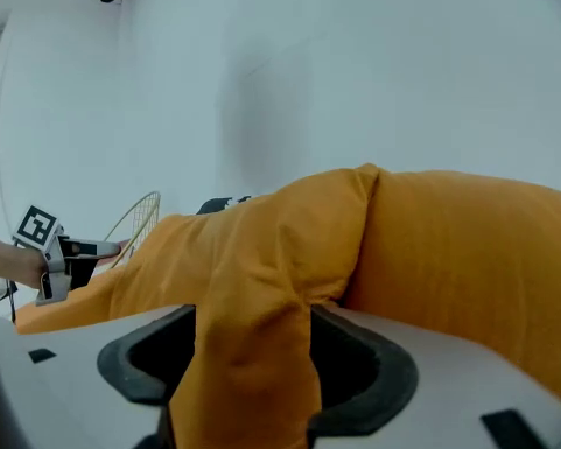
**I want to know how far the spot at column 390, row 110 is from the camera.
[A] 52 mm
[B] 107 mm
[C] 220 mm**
[C] 220 mm

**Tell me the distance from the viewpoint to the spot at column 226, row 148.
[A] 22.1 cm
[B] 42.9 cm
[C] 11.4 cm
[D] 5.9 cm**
[B] 42.9 cm

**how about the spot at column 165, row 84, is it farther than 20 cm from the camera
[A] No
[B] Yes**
[B] Yes

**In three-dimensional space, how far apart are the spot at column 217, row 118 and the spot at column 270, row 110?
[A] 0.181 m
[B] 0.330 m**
[A] 0.181 m

